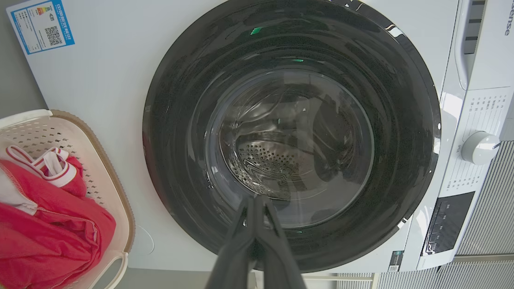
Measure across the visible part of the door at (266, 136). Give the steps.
Actual size ≈ 42.2 cm
Endpoints: (143, 136), (440, 136)
Size in the image = 440 - 143 = 297 px
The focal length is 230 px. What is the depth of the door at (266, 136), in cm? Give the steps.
Depth = focal length * actual size / size in the image = 230 * 42.2 / 297 = 32.7 cm
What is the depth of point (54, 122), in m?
0.313
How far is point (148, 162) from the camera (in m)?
0.362
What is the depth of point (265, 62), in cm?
30.7
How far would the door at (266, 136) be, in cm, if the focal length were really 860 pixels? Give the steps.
Depth = focal length * actual size / size in the image = 860 * 42.2 / 297 = 122.2 cm
